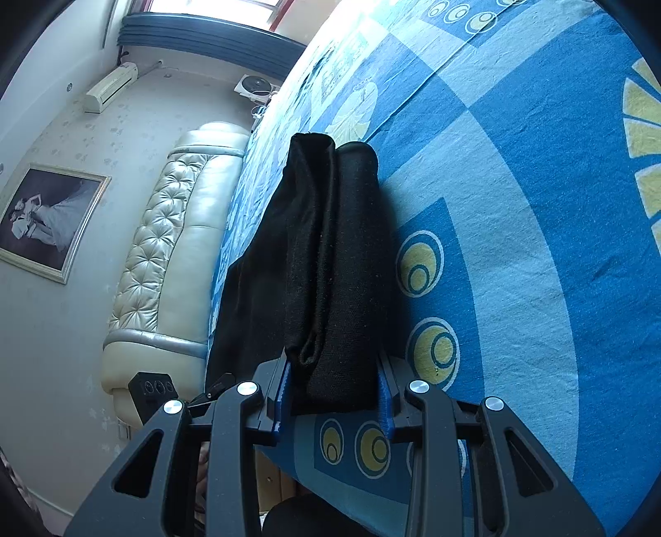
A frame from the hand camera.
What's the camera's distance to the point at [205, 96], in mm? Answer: Estimated at 1898 millimeters.
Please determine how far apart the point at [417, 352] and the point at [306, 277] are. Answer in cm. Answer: roughly 6.5 centimeters
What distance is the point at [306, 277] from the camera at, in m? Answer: Approximately 0.112 meters.
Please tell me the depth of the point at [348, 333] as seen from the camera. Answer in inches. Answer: That's 3.8 inches.
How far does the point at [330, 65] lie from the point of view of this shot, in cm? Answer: Somewhere near 39.6 centimeters.
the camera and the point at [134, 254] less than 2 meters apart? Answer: yes
